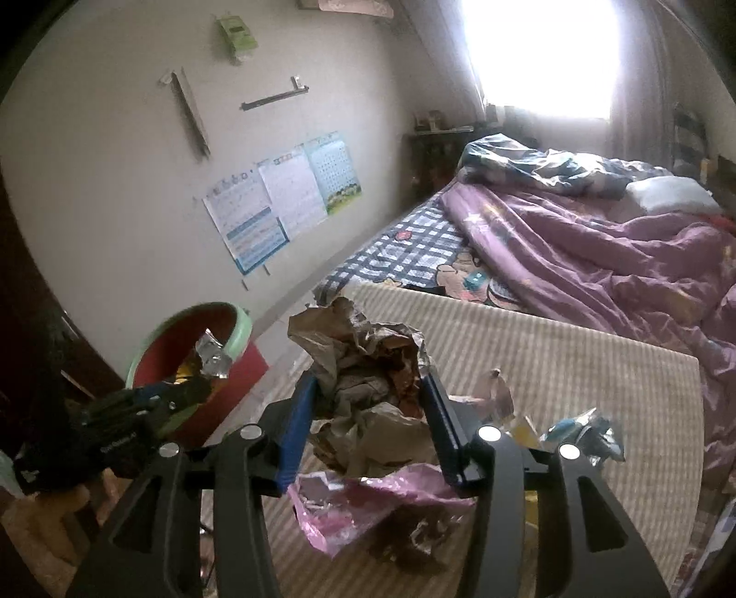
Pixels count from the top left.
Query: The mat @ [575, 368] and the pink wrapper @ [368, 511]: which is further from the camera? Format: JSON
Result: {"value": "mat"}
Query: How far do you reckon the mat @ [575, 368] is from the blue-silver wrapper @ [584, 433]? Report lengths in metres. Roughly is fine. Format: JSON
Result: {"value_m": 0.10}
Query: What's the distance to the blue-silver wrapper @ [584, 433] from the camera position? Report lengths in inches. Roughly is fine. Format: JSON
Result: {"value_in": 6}
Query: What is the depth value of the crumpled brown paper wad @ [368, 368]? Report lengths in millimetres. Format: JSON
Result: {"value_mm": 121}
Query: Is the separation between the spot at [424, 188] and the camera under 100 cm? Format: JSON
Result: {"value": false}
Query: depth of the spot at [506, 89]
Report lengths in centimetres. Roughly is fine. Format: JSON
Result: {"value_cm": 173}
